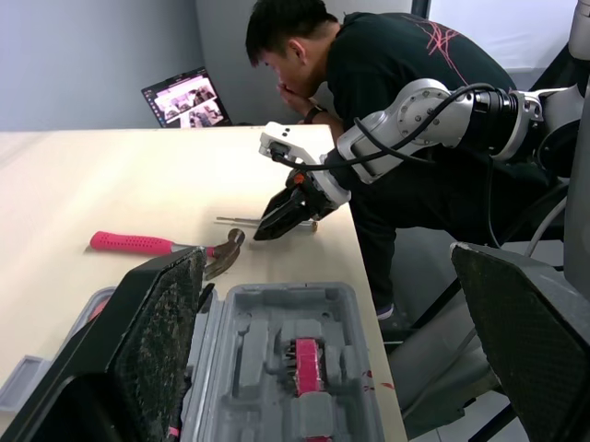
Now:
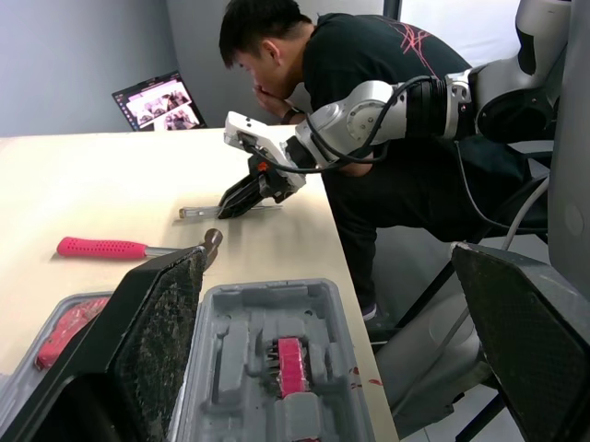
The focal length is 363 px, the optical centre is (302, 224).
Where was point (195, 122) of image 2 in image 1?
[220, 118]
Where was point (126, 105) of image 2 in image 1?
[154, 100]
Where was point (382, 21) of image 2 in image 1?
[408, 21]
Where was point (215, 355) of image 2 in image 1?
[236, 352]
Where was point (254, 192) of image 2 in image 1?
moved
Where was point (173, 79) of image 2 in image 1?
[200, 75]
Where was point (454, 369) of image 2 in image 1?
[467, 375]
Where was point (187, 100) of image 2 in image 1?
[212, 96]
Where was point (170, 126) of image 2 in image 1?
[195, 121]
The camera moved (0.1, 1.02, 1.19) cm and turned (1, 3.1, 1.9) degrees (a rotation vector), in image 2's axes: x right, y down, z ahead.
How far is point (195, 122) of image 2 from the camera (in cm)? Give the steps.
Match in image 1: (220, 118)
Lens distortion: small
With the camera's turn undone = (220, 118) rotated by (-1, -3.1, -1.9) degrees = (196, 127)
Shift in y = 127 − 122 = 5 px, too small to triangulate
Estimated depth ≈ 111.0 cm
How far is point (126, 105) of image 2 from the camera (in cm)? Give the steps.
Match in image 1: (154, 100)
Lens distortion: small
With the camera's turn undone = (154, 100) rotated by (-1, -3.1, -1.9) degrees = (127, 110)
Shift in y = 110 − 105 = 5 px, too small to triangulate
Estimated depth ≈ 92.4 cm
